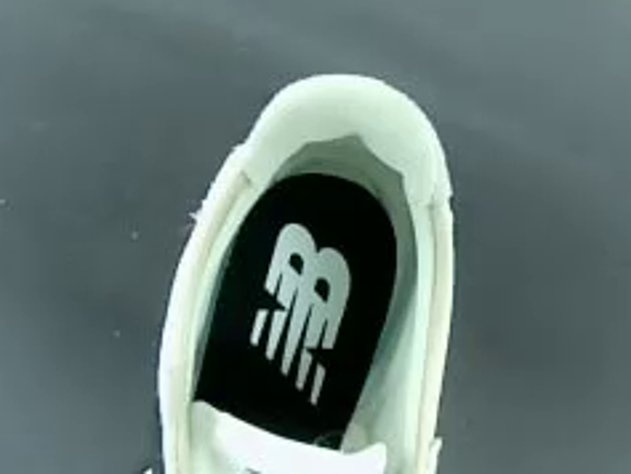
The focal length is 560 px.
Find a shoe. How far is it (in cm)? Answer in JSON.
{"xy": [302, 355], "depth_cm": 19.5}
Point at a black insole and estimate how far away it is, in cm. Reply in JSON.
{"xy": [307, 272], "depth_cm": 19.1}
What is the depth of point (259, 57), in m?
0.231
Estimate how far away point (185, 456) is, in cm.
14.4
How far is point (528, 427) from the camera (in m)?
0.240
